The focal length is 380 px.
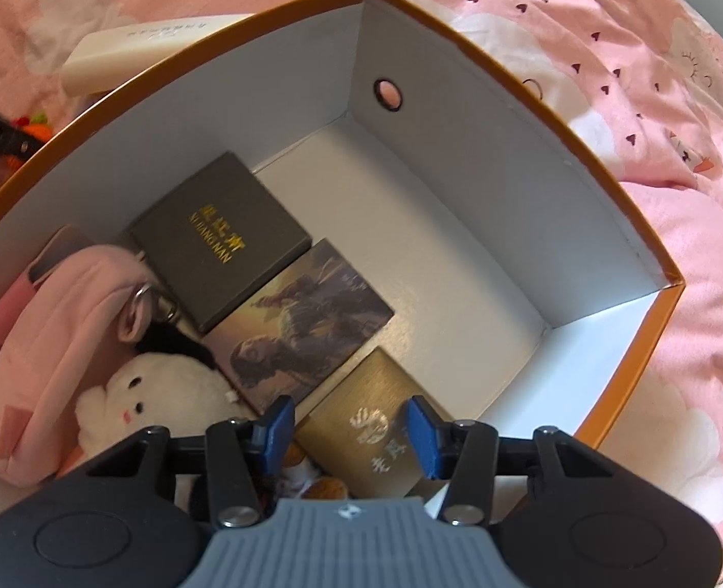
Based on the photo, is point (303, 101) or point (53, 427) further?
point (303, 101)

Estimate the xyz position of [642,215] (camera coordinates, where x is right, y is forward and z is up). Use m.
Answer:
(0.122, 0.132, 0.036)

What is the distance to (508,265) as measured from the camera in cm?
23.4

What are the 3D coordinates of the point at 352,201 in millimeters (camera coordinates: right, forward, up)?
(-6, 240, 59)

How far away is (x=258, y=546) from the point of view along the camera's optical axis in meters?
0.05

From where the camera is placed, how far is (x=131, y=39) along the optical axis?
20.1 centimetres

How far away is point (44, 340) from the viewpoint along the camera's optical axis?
0.384 feet

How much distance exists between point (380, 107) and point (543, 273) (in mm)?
144

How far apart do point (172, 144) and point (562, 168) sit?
18.7 cm

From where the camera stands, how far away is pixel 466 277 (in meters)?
0.24

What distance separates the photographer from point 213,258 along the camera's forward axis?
18.9 centimetres

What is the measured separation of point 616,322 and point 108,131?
0.823 ft

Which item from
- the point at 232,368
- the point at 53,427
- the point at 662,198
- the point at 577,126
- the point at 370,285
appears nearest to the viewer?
the point at 53,427

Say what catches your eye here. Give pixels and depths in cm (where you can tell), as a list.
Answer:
- white plush [153,394]: 13.7 cm
- orange storage box [460,139]: 19.5 cm
- pink pouch [56,348]: 12.0 cm
- picture box [302,322]: 19.6 cm
- gold box [369,436]

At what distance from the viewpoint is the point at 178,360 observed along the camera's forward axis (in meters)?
0.15

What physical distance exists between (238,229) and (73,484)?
0.16m

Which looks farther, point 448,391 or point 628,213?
point 448,391

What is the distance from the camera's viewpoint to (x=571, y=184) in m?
0.15
